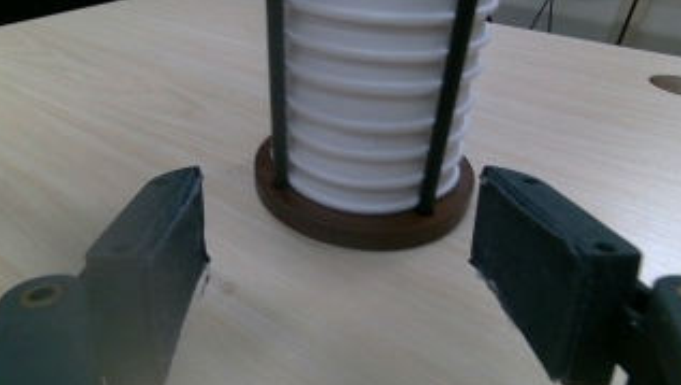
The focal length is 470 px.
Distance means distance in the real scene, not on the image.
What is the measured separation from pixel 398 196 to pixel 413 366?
6.8 centimetres

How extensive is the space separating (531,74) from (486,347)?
0.928 ft

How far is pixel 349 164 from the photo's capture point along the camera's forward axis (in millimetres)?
186

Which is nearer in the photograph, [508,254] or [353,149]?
[508,254]

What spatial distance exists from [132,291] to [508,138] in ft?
0.855

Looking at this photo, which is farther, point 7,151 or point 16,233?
point 7,151

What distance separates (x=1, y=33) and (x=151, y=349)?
0.465 meters

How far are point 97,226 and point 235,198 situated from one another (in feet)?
0.202

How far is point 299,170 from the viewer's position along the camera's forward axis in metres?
0.202

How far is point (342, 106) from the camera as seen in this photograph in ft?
0.567

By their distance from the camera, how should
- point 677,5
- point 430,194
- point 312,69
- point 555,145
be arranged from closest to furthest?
1. point 312,69
2. point 430,194
3. point 555,145
4. point 677,5

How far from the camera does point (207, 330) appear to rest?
15.8 cm

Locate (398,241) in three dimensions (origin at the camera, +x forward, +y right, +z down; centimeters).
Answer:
(19.6, 2.3, 2.0)

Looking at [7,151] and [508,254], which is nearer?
[508,254]

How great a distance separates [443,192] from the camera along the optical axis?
20.9cm

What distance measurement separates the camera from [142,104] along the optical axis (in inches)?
11.60

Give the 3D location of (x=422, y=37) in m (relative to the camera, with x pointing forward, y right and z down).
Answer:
(0.157, 0.027, -0.052)

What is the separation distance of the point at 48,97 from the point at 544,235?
321mm

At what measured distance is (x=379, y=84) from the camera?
0.164m

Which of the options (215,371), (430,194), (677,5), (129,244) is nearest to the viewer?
(129,244)

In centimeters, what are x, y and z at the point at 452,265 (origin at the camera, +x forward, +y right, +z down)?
(19.4, 4.4, 2.9)

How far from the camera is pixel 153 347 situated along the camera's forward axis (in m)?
0.071

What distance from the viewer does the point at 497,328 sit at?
171 mm
